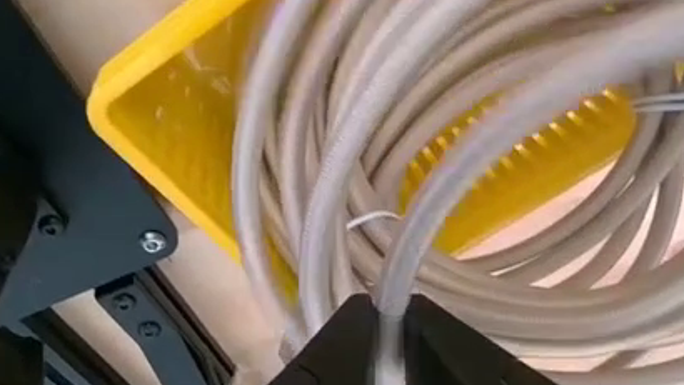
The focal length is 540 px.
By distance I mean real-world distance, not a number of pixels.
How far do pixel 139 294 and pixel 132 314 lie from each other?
0.011 m

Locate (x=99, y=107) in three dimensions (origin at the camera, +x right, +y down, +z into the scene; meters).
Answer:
(-0.059, -0.021, 0.133)

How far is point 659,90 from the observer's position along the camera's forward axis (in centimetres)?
15.1

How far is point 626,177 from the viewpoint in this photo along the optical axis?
16.1 cm

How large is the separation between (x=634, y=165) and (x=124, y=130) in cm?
14.4

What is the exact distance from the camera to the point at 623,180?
161 millimetres

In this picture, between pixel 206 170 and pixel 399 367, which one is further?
pixel 206 170

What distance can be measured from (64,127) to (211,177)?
0.058 m

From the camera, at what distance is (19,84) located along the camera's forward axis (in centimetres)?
17.0

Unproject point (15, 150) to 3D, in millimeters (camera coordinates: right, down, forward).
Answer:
(-108, -14, 180)

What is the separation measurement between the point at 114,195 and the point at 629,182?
0.570 feet

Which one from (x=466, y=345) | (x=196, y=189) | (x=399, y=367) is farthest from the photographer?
(x=196, y=189)

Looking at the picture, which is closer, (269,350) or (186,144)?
(186,144)

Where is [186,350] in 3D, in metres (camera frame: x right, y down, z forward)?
(-0.070, 0.071, 0.238)

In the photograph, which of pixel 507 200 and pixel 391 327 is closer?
pixel 391 327

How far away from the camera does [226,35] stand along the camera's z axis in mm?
188

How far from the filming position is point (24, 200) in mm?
175

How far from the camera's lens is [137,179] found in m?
0.197

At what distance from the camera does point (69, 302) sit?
9.65 inches

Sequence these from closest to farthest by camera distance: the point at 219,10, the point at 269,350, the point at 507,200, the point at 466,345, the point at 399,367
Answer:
the point at 466,345, the point at 399,367, the point at 219,10, the point at 507,200, the point at 269,350

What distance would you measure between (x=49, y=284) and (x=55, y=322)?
0.048m

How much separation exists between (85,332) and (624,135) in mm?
246

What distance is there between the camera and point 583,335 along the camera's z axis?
0.110 m
